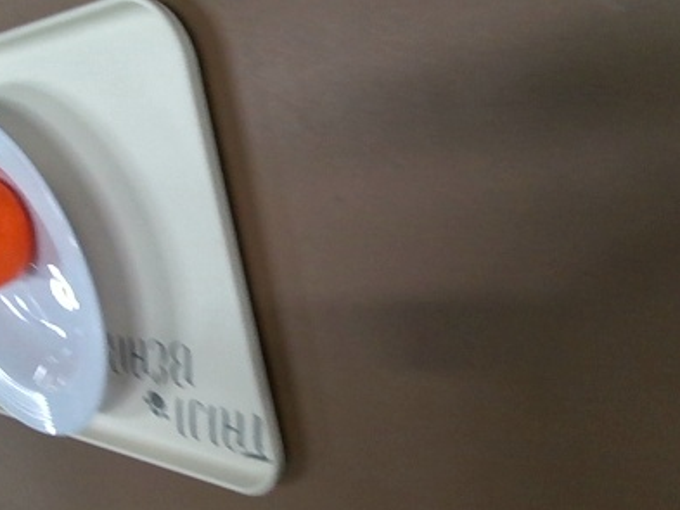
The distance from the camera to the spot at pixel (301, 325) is 32.4 cm.
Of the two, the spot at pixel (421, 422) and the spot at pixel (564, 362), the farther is the spot at pixel (421, 422).
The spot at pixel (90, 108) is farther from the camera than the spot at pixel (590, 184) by 13.4 cm.
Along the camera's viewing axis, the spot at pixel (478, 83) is 23.6 cm out.
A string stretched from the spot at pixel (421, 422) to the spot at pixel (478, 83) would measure 15.0 cm.
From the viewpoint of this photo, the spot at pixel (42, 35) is 35.5 cm away.
